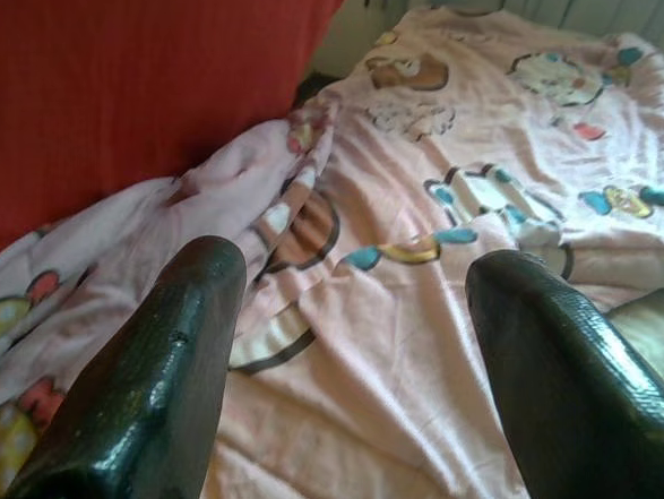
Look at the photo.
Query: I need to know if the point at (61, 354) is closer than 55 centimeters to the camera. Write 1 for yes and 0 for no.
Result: 1
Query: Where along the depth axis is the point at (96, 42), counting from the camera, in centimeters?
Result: ~33.2 centimeters.
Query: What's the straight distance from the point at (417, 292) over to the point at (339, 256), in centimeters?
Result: ~12.3 centimeters.
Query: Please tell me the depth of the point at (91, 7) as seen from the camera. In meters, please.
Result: ~0.308 meters.
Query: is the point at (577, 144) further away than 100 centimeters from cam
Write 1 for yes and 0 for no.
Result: 0
